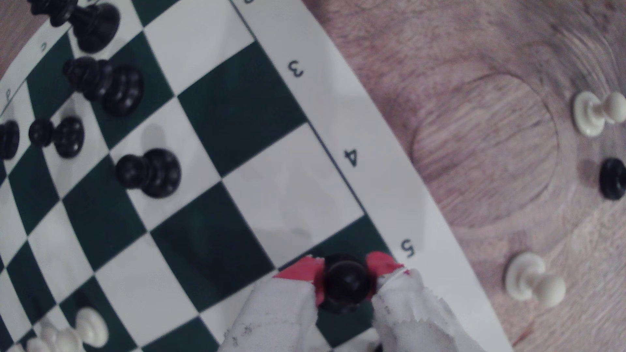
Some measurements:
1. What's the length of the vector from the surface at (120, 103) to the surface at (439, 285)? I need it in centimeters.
13.4
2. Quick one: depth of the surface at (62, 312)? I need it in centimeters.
13.9
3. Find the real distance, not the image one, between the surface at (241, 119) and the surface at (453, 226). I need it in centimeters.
8.3
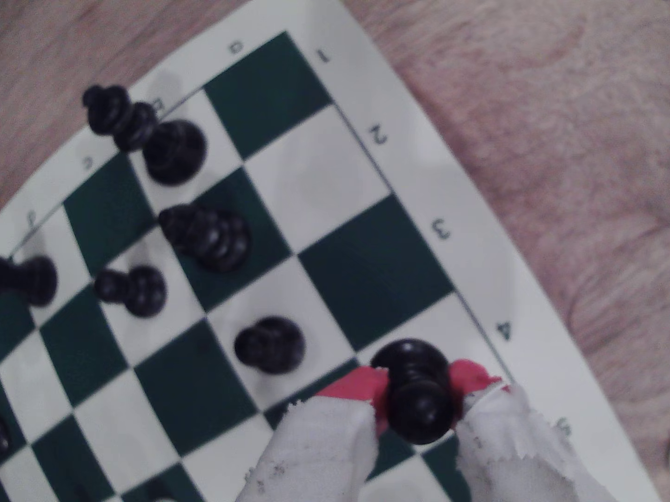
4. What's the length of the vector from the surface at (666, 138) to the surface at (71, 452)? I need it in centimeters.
24.6
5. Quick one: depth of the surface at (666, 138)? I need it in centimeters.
16.1
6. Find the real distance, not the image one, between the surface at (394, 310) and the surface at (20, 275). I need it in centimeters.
13.6
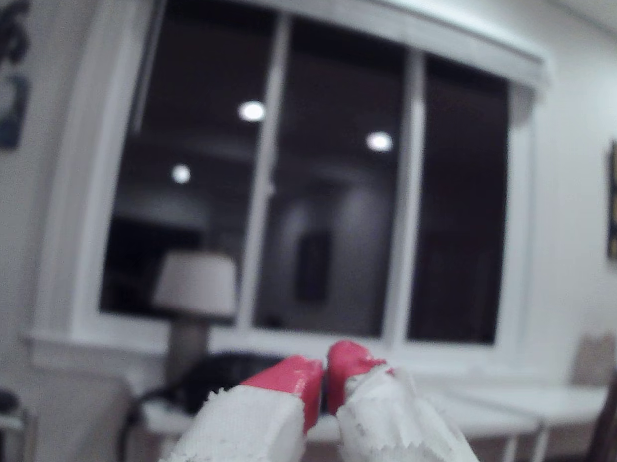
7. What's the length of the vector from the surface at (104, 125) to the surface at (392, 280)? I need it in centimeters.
89.3
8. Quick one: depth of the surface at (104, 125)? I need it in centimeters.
140.4
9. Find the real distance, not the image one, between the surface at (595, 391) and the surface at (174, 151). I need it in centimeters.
160.3
